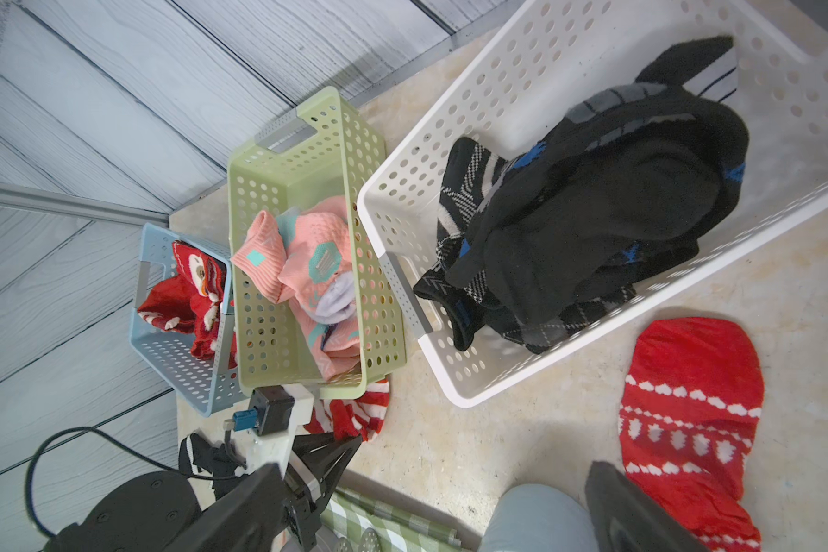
Moving at the same steady speed straight from the camera, which could the gripper reach last, the red snowflake sock at x=694, y=383 or the pink sock at x=259, y=257?

the pink sock

If a plan requires the red snowflake sock at x=694, y=383 to be right of the gripper in the camera view, is that requirement met?

yes

If a strip of tape covers one side edge of the picture far enough to hide the pink sock at x=259, y=257 but not the red snowflake sock at x=694, y=383, which edge is it on: left or right?

left

After rotating the image 180 degrees, would the pink sock at x=259, y=257 be shown higher than the red snowflake sock at x=694, y=383?

no

A robot must accept the correct claim about distance to the camera. Which does it accept: the pink sock at x=259, y=257 is nearer or the red snowflake sock at x=694, y=383 is nearer?

the red snowflake sock is nearer

